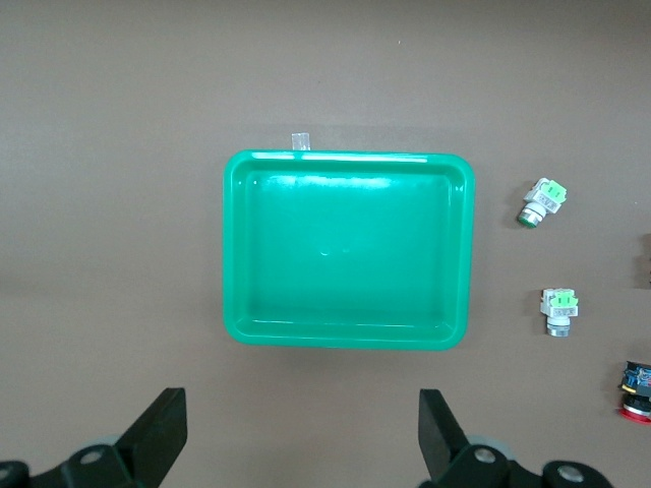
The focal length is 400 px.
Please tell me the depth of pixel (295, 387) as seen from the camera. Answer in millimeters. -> 579 mm from the camera.
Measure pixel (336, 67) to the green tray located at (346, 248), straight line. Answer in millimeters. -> Just about 247 mm.
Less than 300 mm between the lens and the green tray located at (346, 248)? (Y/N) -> N
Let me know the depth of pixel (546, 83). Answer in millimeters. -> Roughly 528 mm from the viewpoint.
